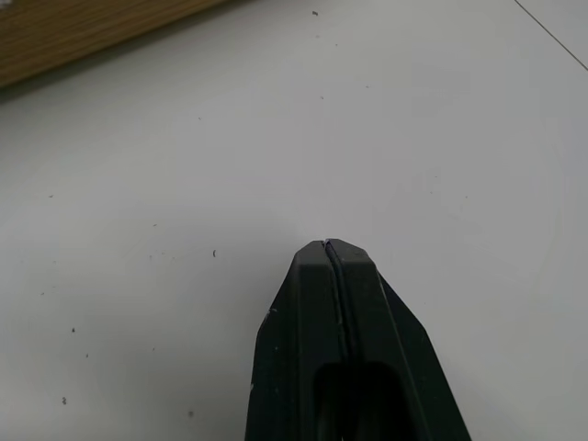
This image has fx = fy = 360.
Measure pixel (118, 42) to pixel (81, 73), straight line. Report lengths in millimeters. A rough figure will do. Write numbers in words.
eighteen millimetres
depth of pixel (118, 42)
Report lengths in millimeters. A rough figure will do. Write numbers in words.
one hundred twenty-nine millimetres
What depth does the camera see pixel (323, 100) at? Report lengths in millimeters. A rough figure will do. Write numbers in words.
one hundred forty-one millimetres
